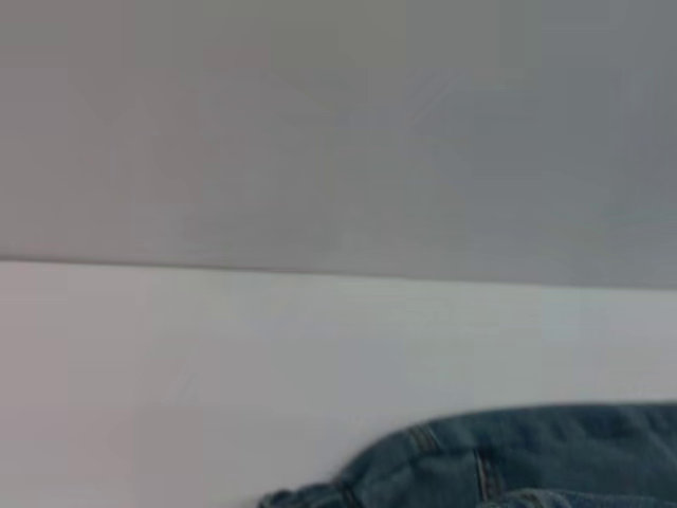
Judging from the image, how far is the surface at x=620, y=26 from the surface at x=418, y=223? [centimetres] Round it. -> about 16 centimetres
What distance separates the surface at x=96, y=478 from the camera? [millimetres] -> about 311 millimetres
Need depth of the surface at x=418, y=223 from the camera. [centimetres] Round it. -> about 44 centimetres
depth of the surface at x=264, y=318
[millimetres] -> about 401 millimetres
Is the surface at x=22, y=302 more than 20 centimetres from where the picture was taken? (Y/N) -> Y
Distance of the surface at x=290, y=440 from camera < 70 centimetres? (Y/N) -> Y
